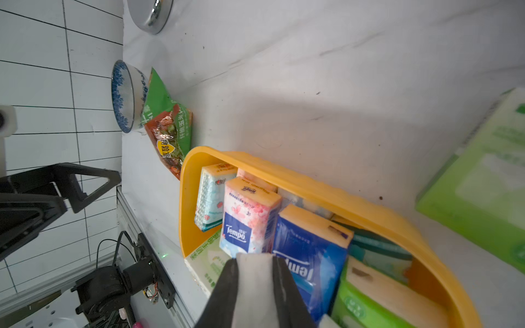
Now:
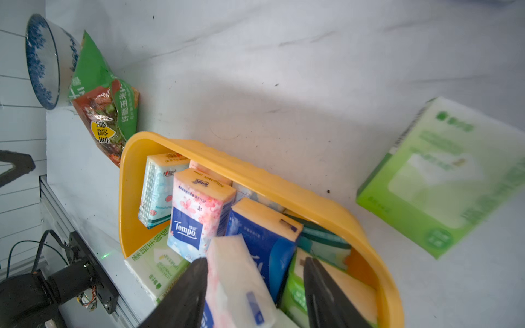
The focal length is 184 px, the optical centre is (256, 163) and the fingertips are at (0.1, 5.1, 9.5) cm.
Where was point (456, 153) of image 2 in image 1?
out of view
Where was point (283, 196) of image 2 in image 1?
[332, 202]
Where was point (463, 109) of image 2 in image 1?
out of view
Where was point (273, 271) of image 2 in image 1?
[324, 277]
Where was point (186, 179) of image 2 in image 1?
[236, 186]
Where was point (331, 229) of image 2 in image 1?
[388, 236]
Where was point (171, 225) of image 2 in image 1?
[223, 229]
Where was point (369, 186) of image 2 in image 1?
[431, 192]
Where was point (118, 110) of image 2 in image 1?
[177, 129]
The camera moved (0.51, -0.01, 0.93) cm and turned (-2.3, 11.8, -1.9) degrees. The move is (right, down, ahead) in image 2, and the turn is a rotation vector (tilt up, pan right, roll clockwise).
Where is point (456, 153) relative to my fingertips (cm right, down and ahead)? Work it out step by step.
Match in image 1: out of view, so can't triangulate
Depth by eye ≈ 9.6 cm
Right of the camera = (x - centre x) · depth / focal length = (456 - 256) · 9.6 / 184 = 10.4 cm
Down from the camera = (y - centre y) · depth / focal length = (153 - 163) · 9.6 / 184 = -0.5 cm
From the fingertips = (right, down, depth) - fingertips = (10.4, -0.5, 9.6) - (0.1, 5.1, 9.5) = (10.3, -5.6, 0.1) cm
Between the fingers? no
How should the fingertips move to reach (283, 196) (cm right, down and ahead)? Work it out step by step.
Match in image 1: (332, 202)
Lens distortion: small
Corrected for the turn = (332, 202) rotated by (2.3, -11.8, 1.9) degrees = (289, 194)
Disparity in x = 289 - 283 = 6 px, too small to triangulate
Depth by eye ≈ 11.1 cm
Right of the camera ≈ 1.7 cm
Down from the camera ≈ 1.8 cm
From the fingertips = (right, down, depth) - fingertips = (1.7, 1.8, 11.1) - (0.1, 5.1, 9.5) = (1.6, -3.3, 1.6) cm
Between the fingers? no
